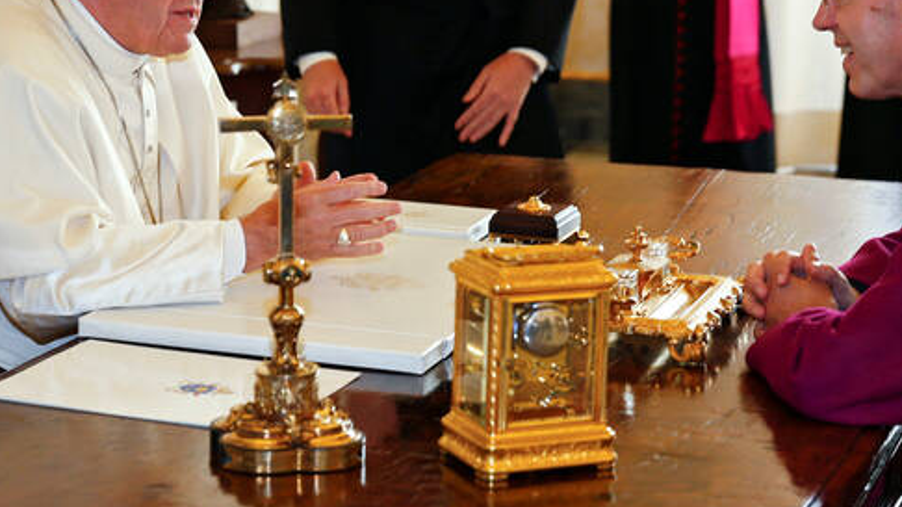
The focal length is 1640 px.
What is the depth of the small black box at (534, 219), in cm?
264.1
